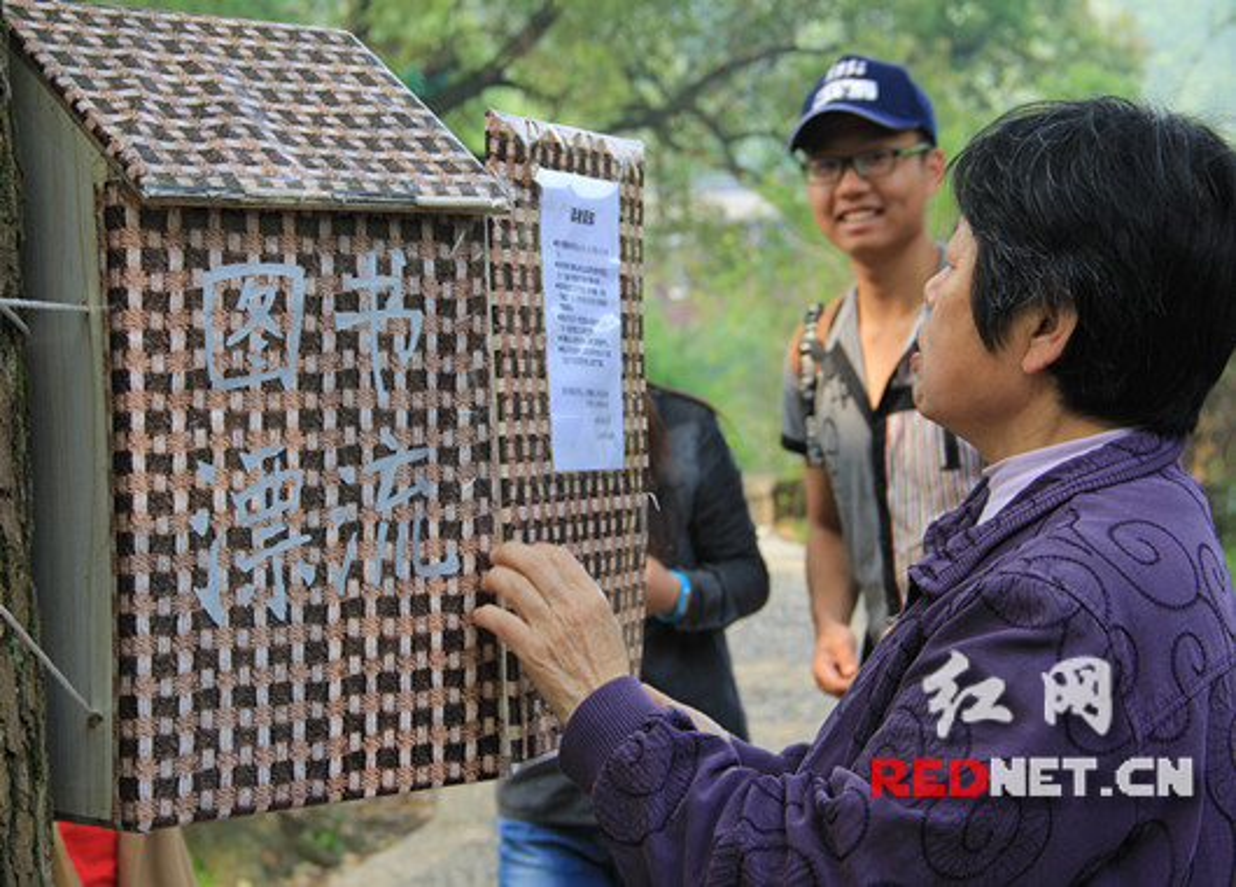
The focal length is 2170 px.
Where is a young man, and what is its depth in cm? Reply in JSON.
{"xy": [866, 360], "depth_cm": 263.1}
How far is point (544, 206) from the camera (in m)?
1.776
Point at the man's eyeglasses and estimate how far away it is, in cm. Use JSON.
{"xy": [859, 164], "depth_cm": 267.8}
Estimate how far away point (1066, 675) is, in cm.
156.9
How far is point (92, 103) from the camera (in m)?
1.582
